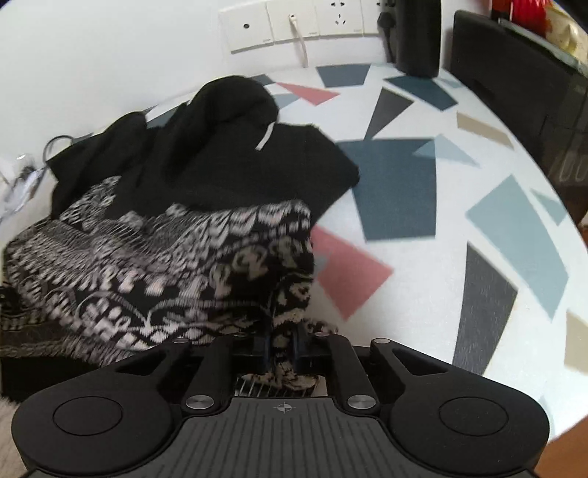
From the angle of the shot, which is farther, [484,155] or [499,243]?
[484,155]

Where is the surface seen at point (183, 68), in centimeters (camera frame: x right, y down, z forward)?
(-19.8, -38.2, 43.9)

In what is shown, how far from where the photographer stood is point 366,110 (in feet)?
1.041

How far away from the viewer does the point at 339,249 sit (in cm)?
21.4

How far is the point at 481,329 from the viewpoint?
153 mm

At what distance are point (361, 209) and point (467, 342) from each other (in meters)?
0.141

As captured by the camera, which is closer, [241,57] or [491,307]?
[491,307]

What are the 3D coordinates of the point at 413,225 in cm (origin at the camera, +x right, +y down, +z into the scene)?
(11.2, -2.5, 21.1)

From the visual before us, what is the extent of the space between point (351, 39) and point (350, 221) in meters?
0.424

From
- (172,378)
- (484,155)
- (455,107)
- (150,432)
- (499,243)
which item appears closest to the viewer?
(150,432)

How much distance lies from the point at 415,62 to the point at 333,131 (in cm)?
25.6

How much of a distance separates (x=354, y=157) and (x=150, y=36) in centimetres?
48.1

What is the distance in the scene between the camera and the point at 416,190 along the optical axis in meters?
0.231

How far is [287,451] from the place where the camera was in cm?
4.2

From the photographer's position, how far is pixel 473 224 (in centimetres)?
19.9

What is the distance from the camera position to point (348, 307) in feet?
0.615

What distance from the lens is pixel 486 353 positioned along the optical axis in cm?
14.3

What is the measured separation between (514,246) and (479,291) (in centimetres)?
6.7

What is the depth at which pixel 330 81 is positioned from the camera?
15.19 inches

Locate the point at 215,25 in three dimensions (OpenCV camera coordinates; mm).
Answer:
(-122, -432, 368)

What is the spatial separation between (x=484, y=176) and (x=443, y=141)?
6.7cm

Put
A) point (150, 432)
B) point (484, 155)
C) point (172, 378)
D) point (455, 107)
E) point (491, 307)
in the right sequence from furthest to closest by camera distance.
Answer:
point (455, 107) → point (484, 155) → point (491, 307) → point (172, 378) → point (150, 432)
